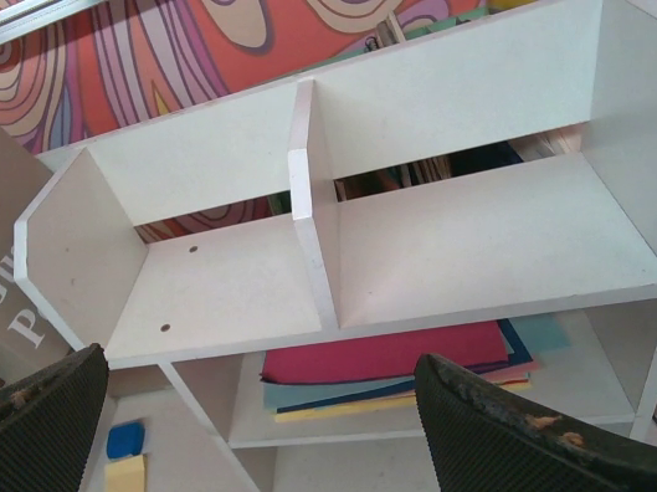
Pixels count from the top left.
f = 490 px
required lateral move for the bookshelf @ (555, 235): Right
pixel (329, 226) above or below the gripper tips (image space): Above
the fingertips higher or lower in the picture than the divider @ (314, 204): Lower
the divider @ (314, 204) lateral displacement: 1.1 inches right
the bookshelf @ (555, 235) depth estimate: 12.3 inches
